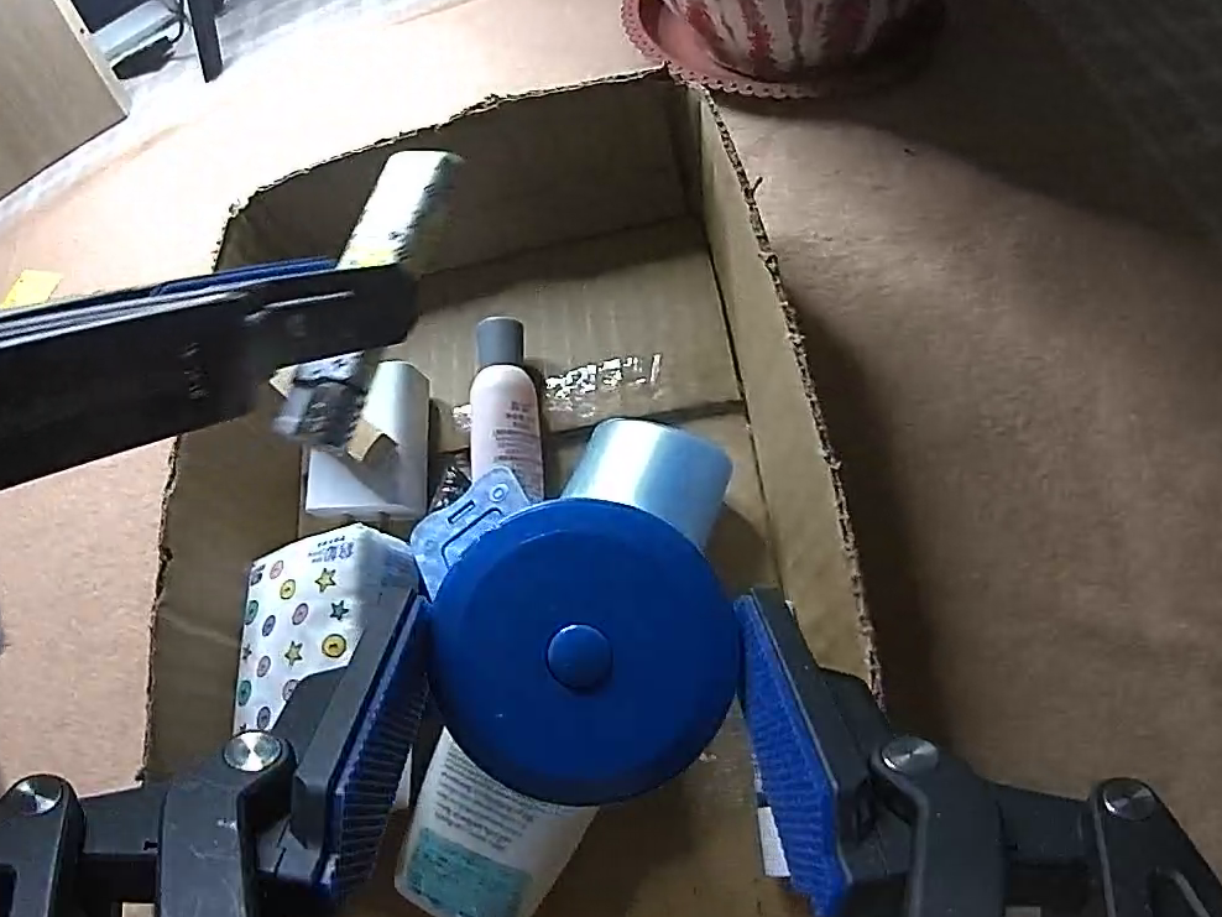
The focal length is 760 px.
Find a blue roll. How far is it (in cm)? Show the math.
Pixel: (654, 474)
Edges: (586, 447), (724, 503)
Size in pixels = √((724 − 586)² + (503 − 447)²) = 149 px
True size ≈ 4.0 cm
Depth = focal length × true size / size in pixels = 760 × 4.0 / 149 = 20.4 cm
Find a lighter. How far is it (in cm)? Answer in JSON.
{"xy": [401, 202], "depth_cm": 19.1}
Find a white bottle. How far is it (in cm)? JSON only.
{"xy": [487, 839], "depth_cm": 15.7}
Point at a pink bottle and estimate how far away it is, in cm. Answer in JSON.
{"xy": [505, 404], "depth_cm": 22.5}
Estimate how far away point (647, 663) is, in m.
0.106
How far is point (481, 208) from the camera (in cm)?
26.0
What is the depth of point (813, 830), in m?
0.071
